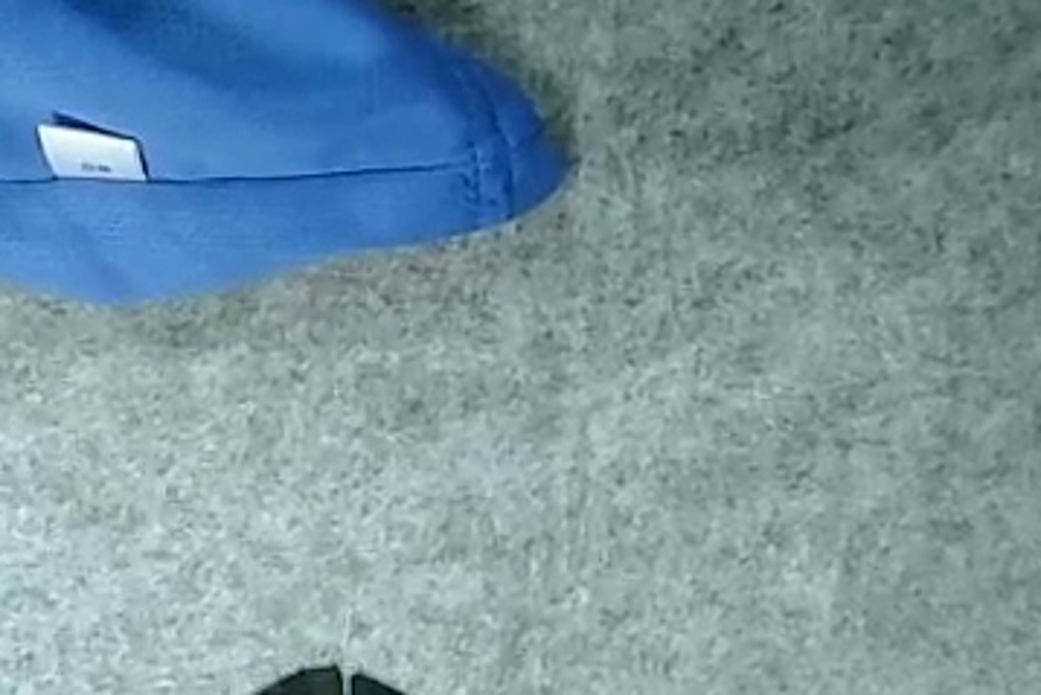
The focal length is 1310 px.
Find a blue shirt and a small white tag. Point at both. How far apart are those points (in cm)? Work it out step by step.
Blue shirt: at (79, 42), depth ≈ 17.8 cm
Small white tag: at (91, 155), depth ≈ 19.2 cm
Gap in the image plane ≈ 1.2 cm
Depth gap = 19.2 - 17.8 = 1.4 cm
Straight-line distance = √(gap in the image plane² + depth gap²) = √(1.2² + 1.4²) = 1.8 cm
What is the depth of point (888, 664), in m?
0.231
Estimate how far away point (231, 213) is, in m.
0.204
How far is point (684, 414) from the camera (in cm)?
22.5
